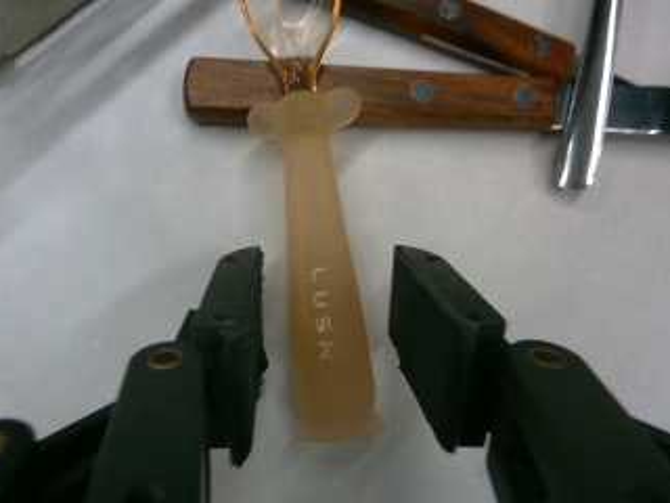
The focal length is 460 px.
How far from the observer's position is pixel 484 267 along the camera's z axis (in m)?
0.124

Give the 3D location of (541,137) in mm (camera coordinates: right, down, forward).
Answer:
(58, -33, 135)

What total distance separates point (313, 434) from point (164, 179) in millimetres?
74

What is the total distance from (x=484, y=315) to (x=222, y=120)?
0.082 meters

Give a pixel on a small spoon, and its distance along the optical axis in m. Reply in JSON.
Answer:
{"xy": [327, 315], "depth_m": 0.098}

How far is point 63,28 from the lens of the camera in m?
0.120

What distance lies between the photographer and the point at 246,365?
6.8cm

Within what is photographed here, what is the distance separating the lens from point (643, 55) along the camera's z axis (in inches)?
5.78

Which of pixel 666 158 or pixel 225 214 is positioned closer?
pixel 225 214

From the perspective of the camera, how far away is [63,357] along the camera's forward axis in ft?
0.340

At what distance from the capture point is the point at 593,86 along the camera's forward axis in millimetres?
127

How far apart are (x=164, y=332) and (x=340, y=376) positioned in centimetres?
4.5

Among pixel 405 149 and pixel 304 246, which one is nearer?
pixel 304 246

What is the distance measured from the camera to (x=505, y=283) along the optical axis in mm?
124

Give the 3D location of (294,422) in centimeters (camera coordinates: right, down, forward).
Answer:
(-1.0, 4.1, 10.9)

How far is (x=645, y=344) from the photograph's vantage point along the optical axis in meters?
0.126

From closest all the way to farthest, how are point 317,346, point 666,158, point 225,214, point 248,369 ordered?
1. point 248,369
2. point 317,346
3. point 225,214
4. point 666,158

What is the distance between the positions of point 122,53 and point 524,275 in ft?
0.414
